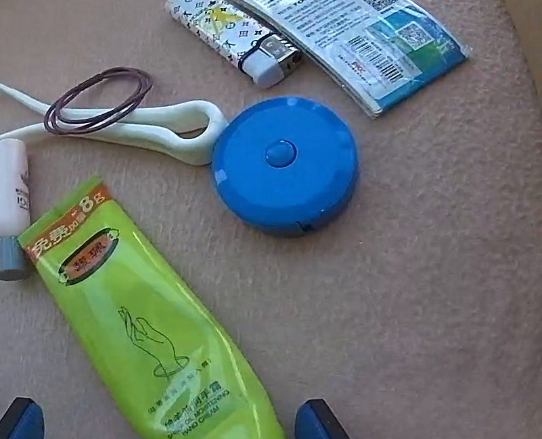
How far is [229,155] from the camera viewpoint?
141 millimetres

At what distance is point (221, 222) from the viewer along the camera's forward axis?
148 mm

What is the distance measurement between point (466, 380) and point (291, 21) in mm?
147

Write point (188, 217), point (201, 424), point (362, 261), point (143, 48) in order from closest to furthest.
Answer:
1. point (201, 424)
2. point (362, 261)
3. point (188, 217)
4. point (143, 48)

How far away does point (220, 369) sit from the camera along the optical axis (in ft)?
0.375

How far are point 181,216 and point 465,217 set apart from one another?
0.330ft

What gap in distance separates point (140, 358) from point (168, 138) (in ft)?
0.263

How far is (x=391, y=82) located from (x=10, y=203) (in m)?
0.165

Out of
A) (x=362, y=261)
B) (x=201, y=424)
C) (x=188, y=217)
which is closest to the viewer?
(x=201, y=424)

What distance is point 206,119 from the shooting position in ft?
0.502

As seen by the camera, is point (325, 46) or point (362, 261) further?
point (325, 46)

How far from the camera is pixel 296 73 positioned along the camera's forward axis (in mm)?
163

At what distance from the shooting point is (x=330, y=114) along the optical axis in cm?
13.9

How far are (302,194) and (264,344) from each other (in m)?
0.048

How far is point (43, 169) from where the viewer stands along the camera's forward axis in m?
0.183

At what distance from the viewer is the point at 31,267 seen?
16.3cm

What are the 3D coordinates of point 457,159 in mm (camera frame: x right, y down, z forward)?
(66, -23, 135)

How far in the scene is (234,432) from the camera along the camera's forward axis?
0.345 feet

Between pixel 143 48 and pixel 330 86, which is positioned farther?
pixel 143 48

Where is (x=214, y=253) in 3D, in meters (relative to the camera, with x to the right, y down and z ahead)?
(-0.019, 0.012, 0.144)

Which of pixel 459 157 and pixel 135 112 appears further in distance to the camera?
pixel 135 112

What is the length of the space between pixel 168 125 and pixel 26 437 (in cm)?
12.2

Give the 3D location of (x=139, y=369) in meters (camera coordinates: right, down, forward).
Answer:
(-0.039, 0.046, 0.116)
